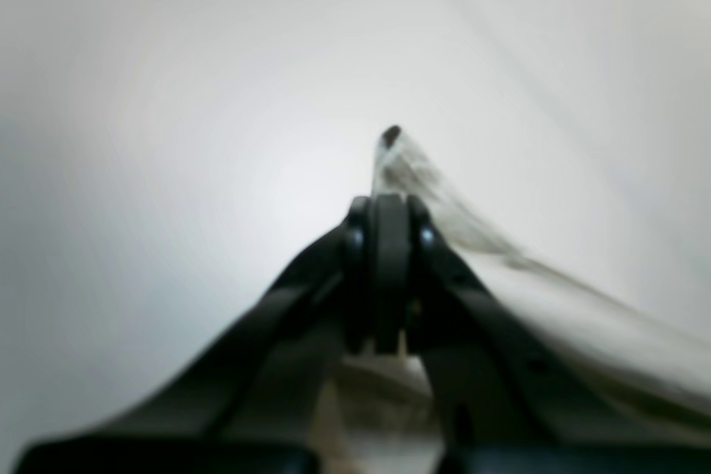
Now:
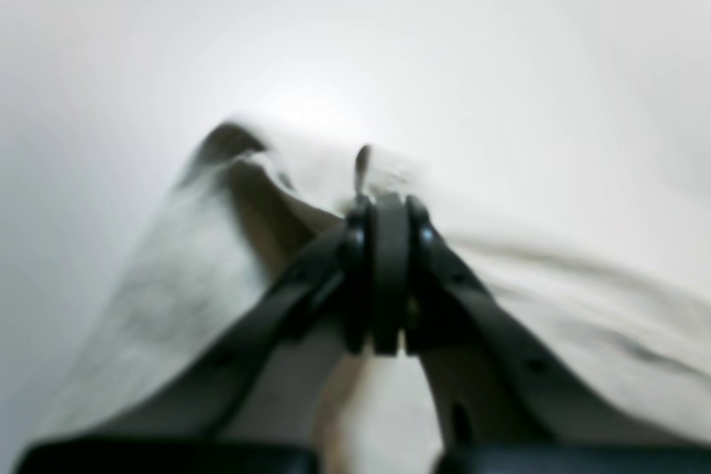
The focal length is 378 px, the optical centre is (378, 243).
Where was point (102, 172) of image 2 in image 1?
hidden
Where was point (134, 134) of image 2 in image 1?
[85, 398]
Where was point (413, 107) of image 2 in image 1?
hidden
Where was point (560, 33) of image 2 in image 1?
[558, 182]
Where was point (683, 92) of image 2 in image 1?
[704, 227]
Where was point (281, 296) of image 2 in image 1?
on the gripper
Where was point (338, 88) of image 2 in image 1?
hidden
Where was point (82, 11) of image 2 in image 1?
[40, 255]
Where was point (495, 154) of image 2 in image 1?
hidden
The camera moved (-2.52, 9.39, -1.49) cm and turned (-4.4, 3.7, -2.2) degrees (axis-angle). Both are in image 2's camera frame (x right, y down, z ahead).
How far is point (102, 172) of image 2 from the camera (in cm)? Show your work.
In image 1: hidden, so can't triangulate
Depth by eye: about 15.4 cm
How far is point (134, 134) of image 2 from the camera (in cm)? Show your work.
In image 1: (85, 398)
Lens distortion: small
With the camera's turn undone = (85, 398) rotated by (4.4, -3.7, 2.2) degrees = (47, 360)
Shift in y = 360 - 134 = 226 px
Pixels from centre = 360 - 243 = 117 px
Depth = (focal length * move down - pixels from centre * move ahead) / shift = (378 * 9.39 - 117 * (-1.49)) / 226 = (3549.42 - (-174.33)) / 226 = 3723.75 / 226 = 16.5 cm
